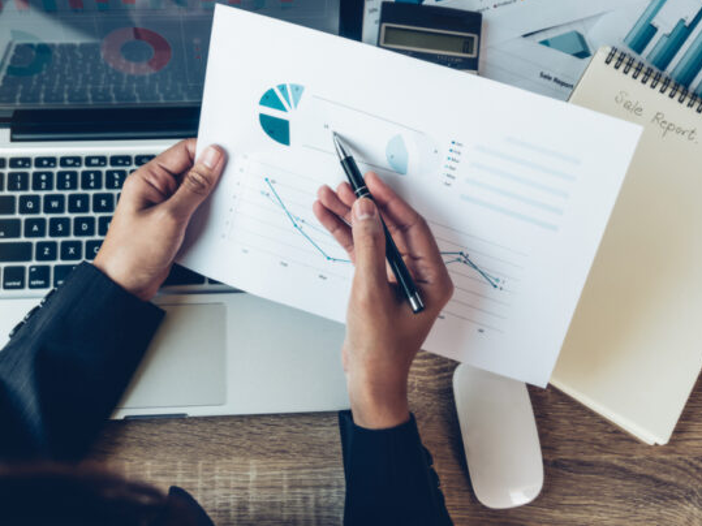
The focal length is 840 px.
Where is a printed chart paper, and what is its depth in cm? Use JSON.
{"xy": [433, 155], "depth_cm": 59.4}
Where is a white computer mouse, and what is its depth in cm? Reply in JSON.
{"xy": [498, 438], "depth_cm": 62.9}
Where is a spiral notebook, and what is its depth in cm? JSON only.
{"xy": [664, 248], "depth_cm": 64.6}
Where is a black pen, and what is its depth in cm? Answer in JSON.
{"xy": [390, 244], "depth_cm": 57.9}
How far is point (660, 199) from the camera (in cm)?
64.7
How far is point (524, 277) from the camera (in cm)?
60.7
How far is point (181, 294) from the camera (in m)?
0.638
